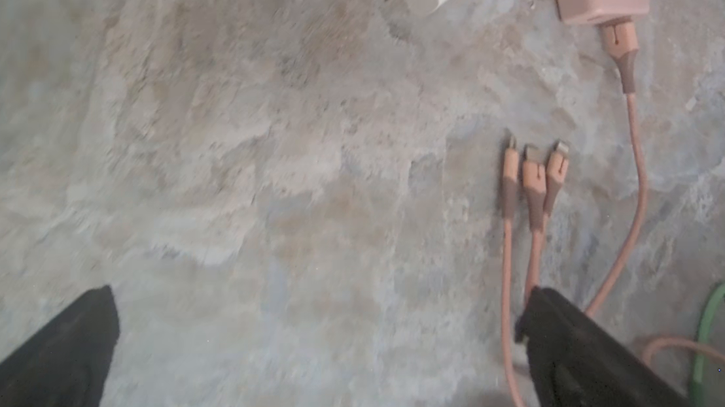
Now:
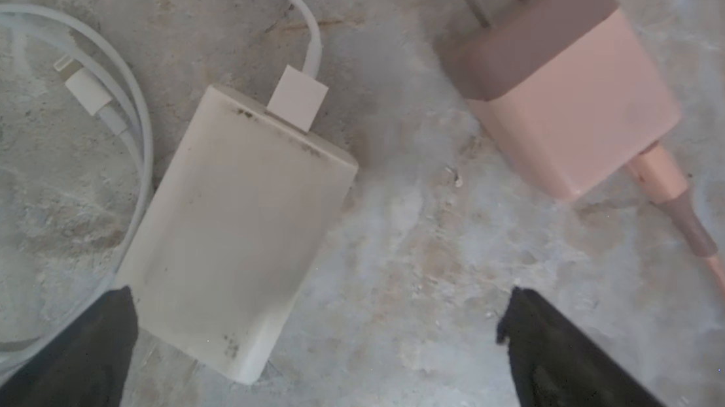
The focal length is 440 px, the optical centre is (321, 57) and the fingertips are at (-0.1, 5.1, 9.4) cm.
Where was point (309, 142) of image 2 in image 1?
out of view
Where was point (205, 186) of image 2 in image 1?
out of view
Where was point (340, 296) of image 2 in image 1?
[459, 24]
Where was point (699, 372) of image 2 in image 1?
[608, 163]
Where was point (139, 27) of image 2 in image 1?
out of view
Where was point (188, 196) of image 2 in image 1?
out of view
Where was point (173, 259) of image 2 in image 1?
out of view
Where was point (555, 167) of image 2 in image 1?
out of view
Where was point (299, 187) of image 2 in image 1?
out of view
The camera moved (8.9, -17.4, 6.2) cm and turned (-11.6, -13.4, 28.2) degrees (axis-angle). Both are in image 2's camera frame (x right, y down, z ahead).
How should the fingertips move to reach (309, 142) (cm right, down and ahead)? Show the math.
Match in image 1: out of view, so can't triangulate
Depth: about 11.6 cm
Right of the camera = (x - centre x) * depth / focal length = (309 - 321) * 11.6 / 440 = -0.3 cm
Down from the camera = (y - centre y) * depth / focal length = (142 - 57) * 11.6 / 440 = 2.2 cm
Offset = (right, down, depth) - fingertips = (-0.3, 2.2, 11.6) - (-0.1, 5.1, 9.4) = (-0.2, -2.9, 2.2) cm
Between the fingers? no
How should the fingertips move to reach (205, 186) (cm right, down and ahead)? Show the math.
Match in image 1: out of view, so can't triangulate
Depth: about 11.5 cm
Right of the camera: about -3.0 cm
Down from the camera: about 3.1 cm
Offset = (right, down, depth) - fingertips = (-3.0, 3.1, 11.5) - (-0.1, 5.1, 9.4) = (-2.9, -2.0, 2.1) cm
Between the fingers? no
